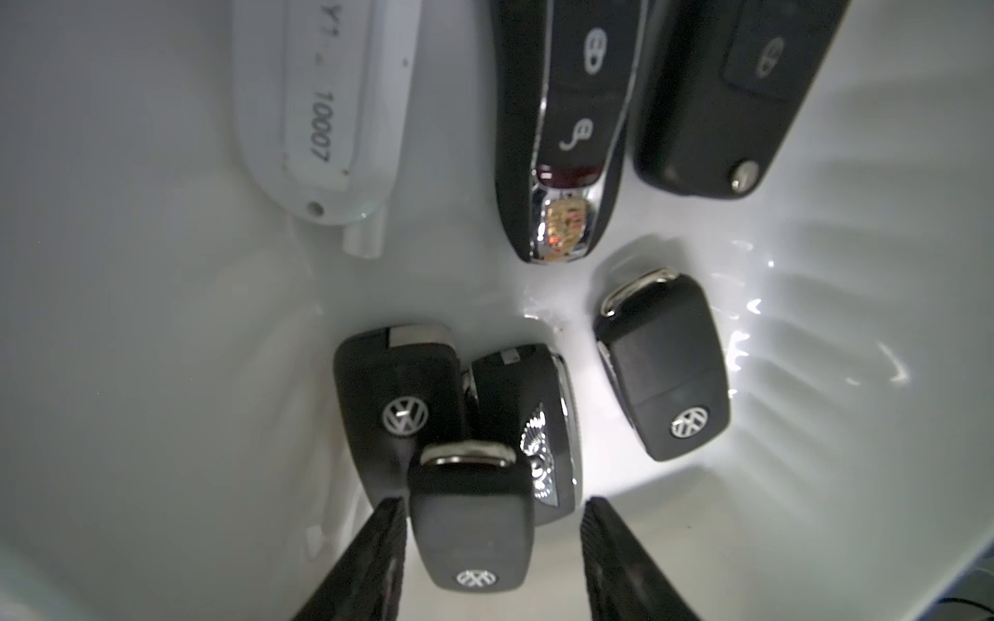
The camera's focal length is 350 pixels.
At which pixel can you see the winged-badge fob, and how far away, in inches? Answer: (538, 424), 4.1 inches
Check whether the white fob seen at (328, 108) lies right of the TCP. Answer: Nope.
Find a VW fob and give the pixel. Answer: (398, 397)
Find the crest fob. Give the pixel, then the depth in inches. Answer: (565, 134), 2.8 inches
